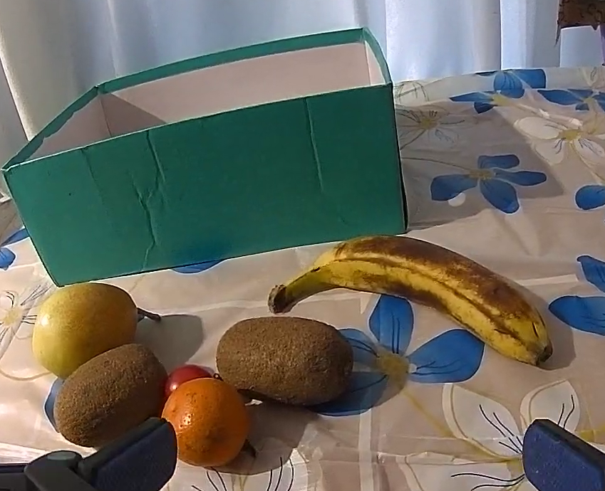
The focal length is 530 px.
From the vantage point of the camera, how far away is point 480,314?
10.22 inches

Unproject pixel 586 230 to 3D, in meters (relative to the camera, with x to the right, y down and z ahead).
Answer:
(0.199, -0.014, 0.337)

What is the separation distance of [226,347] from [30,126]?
50.6 centimetres

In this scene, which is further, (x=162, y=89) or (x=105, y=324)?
(x=162, y=89)

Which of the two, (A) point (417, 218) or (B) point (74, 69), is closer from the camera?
(A) point (417, 218)

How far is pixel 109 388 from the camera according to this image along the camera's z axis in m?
0.252

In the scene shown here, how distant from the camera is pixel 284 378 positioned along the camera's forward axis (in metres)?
0.244

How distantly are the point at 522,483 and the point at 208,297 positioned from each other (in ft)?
0.746

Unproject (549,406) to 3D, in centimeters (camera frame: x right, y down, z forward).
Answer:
(11.8, 7.6, 22.7)

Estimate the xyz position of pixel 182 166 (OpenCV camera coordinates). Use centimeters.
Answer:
(-7.9, -5.3, 34.2)

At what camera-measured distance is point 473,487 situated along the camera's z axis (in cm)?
20.3

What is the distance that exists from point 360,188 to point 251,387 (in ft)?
0.524

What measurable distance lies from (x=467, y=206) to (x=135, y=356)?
0.850 ft

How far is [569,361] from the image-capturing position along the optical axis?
247 mm

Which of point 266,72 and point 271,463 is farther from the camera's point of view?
point 266,72

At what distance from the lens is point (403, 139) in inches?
19.78

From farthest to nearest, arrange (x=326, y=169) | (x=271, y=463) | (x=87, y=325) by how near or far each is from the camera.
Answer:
1. (x=326, y=169)
2. (x=87, y=325)
3. (x=271, y=463)

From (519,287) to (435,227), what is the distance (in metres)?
0.087

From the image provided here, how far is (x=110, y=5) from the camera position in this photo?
56.2 cm

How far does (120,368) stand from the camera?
26.0 cm

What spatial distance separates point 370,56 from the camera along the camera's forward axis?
1.527 feet

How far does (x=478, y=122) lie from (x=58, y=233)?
40.2cm

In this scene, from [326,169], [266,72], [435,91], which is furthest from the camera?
[435,91]
